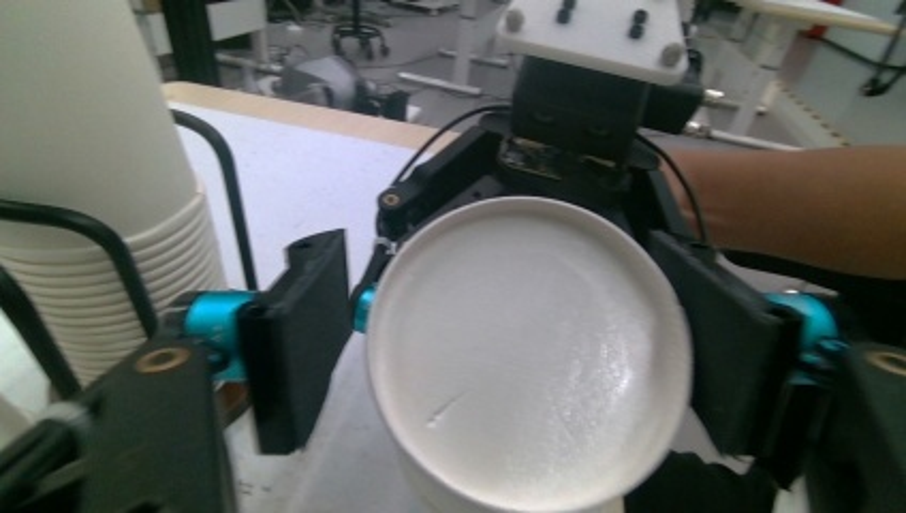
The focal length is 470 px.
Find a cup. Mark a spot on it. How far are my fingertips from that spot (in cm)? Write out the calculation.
Where the fingertips would meet: pixel (492, 287), depth ≈ 11.4 cm
Cup: pixel (528, 358), depth ≈ 8.5 cm
Forward = object depth − fingertip depth = 8.5 − 11.4 = -2.9 cm
Right of the fingertips ≈ 0.4 cm
Down from the fingertips ≈ 1.1 cm
Distance = √(forward² + right² + down²) = √((-2.9)² + 0.4² + 1.1²) = 3.1 cm
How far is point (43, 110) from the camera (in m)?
0.137
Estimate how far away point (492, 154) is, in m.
0.180
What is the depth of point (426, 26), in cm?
375.2
